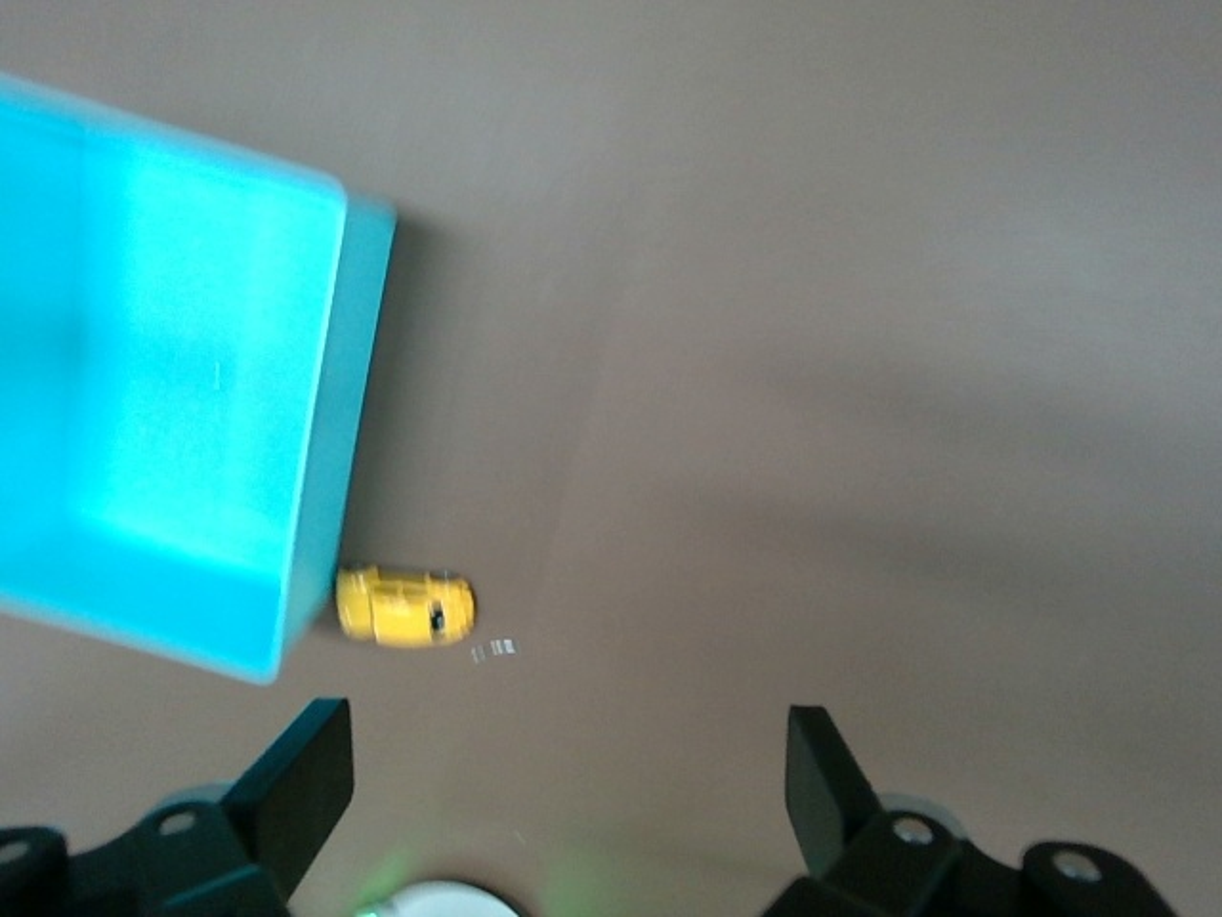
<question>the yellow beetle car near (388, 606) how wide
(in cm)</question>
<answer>5.5</answer>
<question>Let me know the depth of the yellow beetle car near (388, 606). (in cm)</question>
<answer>55.1</answer>
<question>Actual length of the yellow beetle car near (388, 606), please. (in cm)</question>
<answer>10.6</answer>
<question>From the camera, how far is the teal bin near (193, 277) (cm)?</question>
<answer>52.6</answer>
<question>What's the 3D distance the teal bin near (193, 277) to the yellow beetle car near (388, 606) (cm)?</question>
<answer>27.5</answer>
